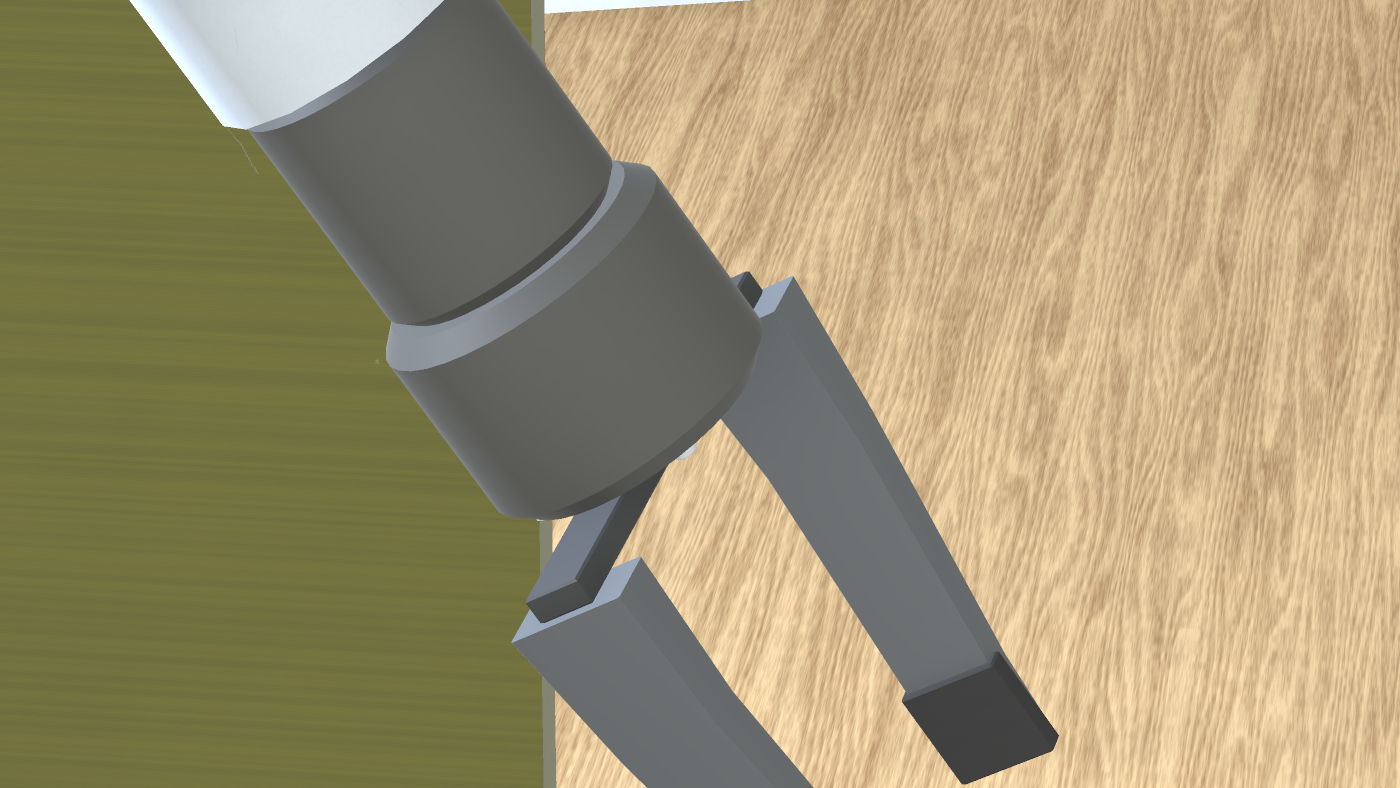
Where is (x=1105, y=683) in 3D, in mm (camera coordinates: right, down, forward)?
(231, 165, 3390)

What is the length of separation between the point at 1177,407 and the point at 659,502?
1.183 ft

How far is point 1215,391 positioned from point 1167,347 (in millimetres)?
81

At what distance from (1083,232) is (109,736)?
8.323 feet

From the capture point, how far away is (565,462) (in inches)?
44.38

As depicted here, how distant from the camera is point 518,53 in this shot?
1122mm

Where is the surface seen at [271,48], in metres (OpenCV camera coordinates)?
(-0.079, -0.064, 1.098)

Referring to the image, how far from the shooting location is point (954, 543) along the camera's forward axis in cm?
357.6

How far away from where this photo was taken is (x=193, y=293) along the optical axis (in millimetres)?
1525

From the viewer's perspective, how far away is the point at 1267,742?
10.880ft

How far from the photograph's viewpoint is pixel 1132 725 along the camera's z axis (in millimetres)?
3338

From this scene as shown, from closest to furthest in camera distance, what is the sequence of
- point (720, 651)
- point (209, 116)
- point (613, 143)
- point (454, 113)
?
point (454, 113) → point (209, 116) → point (720, 651) → point (613, 143)

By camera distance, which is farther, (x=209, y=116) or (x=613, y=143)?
(x=613, y=143)

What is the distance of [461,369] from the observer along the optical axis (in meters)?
1.123

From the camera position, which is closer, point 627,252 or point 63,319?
point 627,252

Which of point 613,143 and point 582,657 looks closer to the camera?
point 582,657

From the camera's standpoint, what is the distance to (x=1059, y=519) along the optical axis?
3.609m

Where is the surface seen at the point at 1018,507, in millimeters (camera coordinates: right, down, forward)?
(194, 69, 3627)

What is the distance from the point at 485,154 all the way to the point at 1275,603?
241.6cm

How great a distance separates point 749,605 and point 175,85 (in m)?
2.006

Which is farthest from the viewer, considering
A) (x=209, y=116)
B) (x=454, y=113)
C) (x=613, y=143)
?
(x=613, y=143)

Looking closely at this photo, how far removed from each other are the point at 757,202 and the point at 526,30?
2.644 metres

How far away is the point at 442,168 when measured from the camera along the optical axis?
111.0 centimetres
